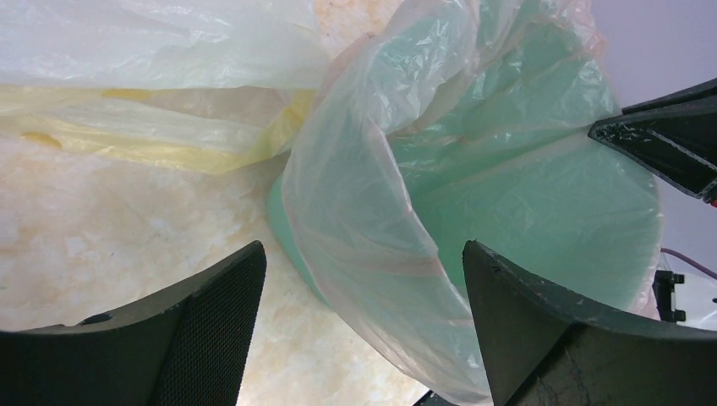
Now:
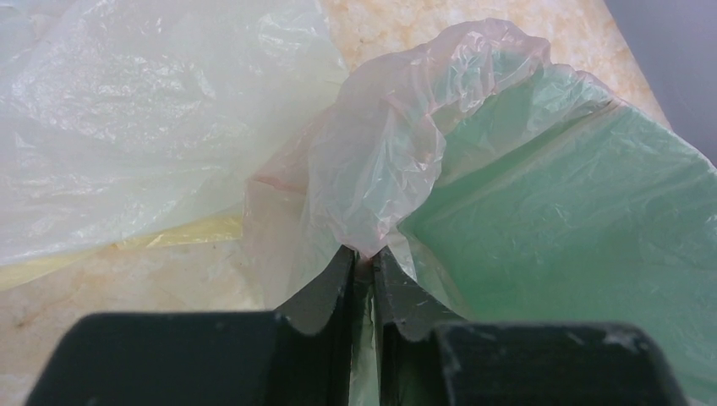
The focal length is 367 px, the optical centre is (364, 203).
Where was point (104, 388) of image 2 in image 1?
on the gripper
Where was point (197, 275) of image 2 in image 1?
[145, 180]
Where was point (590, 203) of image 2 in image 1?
[515, 122]
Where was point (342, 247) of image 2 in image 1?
moved
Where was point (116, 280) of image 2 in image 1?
[57, 170]
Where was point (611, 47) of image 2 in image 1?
hidden
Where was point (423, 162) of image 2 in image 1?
out of view
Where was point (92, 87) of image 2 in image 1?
out of view
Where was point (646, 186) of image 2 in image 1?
[558, 102]
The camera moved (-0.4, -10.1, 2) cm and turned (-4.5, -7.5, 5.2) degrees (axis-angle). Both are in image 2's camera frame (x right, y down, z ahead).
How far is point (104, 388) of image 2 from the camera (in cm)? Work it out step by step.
In image 1: it moves with the camera, so can't triangulate
Depth by eye ≈ 3.0 cm
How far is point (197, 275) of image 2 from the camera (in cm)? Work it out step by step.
In image 1: (145, 180)
Lens distortion: small
Without the rotation = (145, 180) rotated by (4.5, 7.5, -5.2) degrees = (202, 170)
Shift in y = 170 − 275 = -105 px
Pixels from centre = 170 − 203 = -33 px
Depth = (focal length × move down − pixels from centre × move ahead) ÷ shift = (367 × (-10.1) − (-33) × 2) ÷ (-105) = (-3706.7 − (-66)) ÷ (-105) = -3640.7 ÷ (-105) = 34.7 cm
